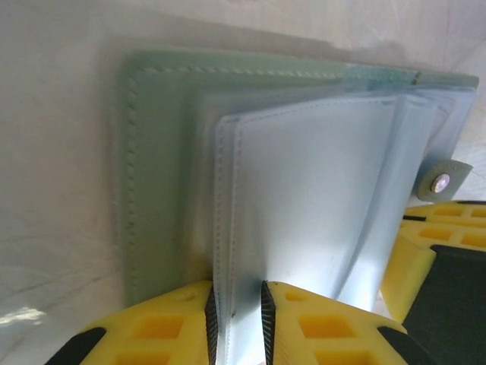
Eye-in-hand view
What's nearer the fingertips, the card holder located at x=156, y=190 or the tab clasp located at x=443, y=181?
the card holder
